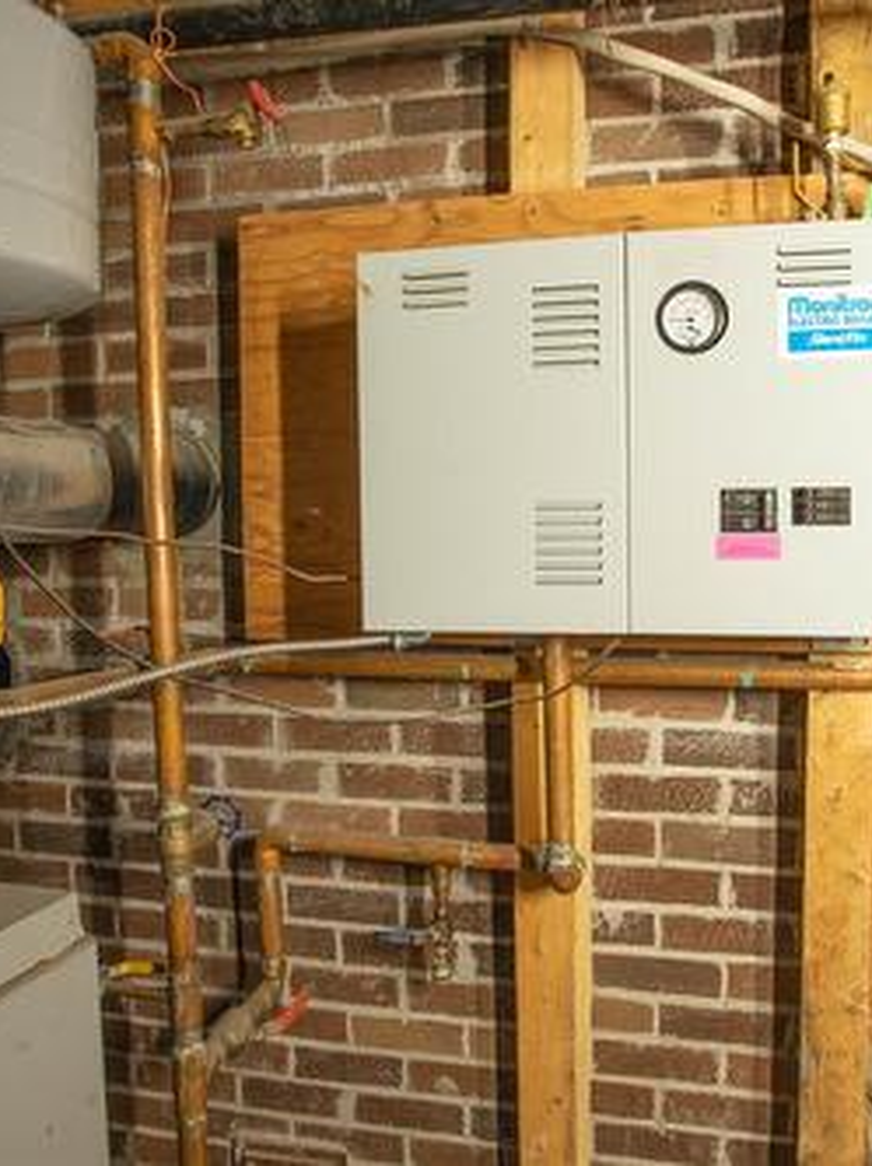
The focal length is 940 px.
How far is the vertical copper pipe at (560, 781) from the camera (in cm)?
131.3
